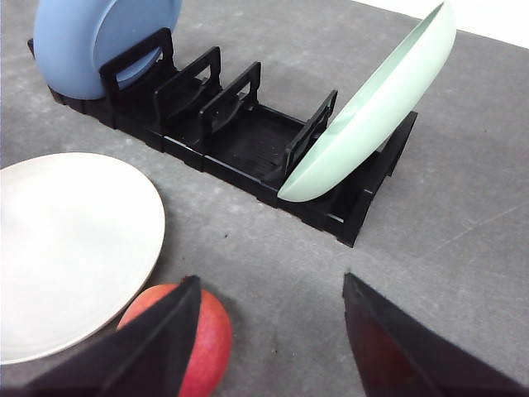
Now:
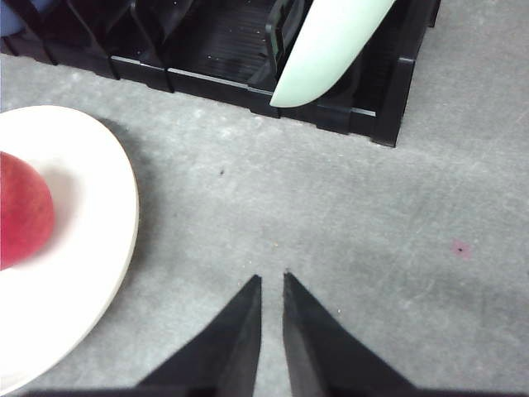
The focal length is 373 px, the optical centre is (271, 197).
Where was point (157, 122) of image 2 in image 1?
[185, 189]
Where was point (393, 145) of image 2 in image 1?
[351, 246]
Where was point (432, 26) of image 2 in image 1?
[390, 175]
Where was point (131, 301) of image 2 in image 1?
hidden
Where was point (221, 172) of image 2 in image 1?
[226, 235]
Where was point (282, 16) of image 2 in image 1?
[296, 145]
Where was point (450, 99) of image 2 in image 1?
[393, 225]
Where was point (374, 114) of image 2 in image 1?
[342, 221]
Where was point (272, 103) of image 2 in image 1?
[279, 196]
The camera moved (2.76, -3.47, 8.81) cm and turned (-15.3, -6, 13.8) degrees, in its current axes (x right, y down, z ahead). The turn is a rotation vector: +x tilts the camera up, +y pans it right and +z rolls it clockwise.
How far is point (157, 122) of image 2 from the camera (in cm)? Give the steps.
Same point in image 1: (185, 189)
Lens distortion: small
Without the rotation = (185, 189) rotated by (15.3, 6, -13.8) degrees = (211, 105)
Disparity in x = 211 − 157 = 54 px
Pixels from centre = 211 − 271 = -60 px
Depth = (focal length × move right − pixels from centre × move ahead) ÷ disparity = (373 × 2.76 − (-60) × 8.81) ÷ 54 = (1029.48 − (-528.6)) ÷ 54 = 1558.08 ÷ 54 = 28.9 cm
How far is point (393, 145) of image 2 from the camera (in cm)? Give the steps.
Same point in image 1: (351, 246)
Lens distortion: small
Without the rotation = (351, 246) rotated by (15.3, 6, -13.8) degrees = (391, 120)
Disparity in y = 120 − 145 = -25 px
Pixels from centre = 120 − 197 = -77 px
Depth = (focal length × move down − pixels from centre × move ahead) ÷ disparity = (373 × (-3.47) − (-77) × 8.81) ÷ (-25) = (-1294.31 − (-678.37)) ÷ (-25) = -615.94 ÷ (-25) = 24.6 cm
